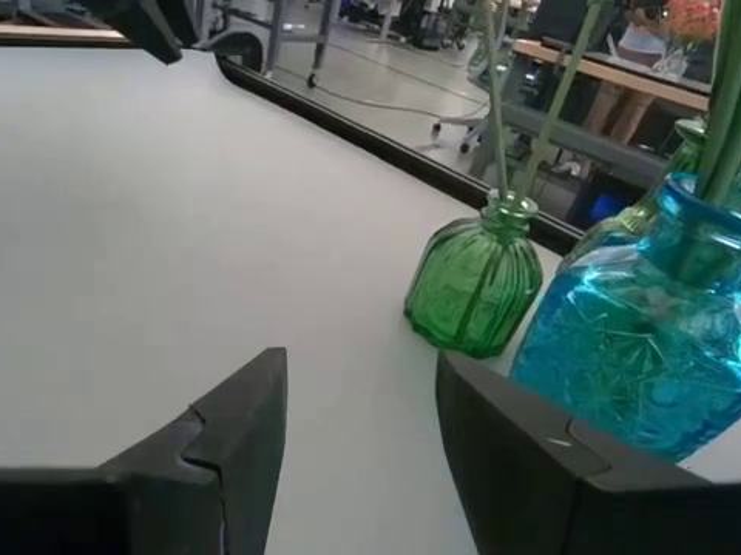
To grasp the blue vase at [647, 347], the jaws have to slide right.
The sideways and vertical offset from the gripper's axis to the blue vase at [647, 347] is 3.7 inches right and 0.8 inches down.
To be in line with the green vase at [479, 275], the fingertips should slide 2.8 inches right.
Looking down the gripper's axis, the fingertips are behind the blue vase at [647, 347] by 1.8 inches.
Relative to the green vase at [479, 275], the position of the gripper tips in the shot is lower.
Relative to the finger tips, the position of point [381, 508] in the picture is lower.
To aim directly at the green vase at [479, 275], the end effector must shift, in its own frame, down.
